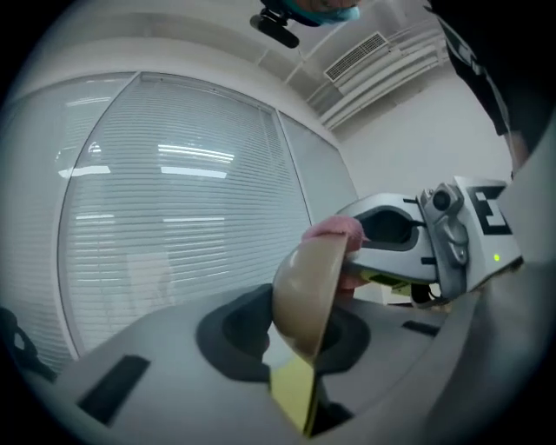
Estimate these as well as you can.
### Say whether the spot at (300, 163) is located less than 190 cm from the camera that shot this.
yes

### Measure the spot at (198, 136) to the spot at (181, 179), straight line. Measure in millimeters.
278

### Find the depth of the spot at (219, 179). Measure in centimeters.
51.3

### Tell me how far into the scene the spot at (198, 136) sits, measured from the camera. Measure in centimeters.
51.3

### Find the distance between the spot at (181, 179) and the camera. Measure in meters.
0.413

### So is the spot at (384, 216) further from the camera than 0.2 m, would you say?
no

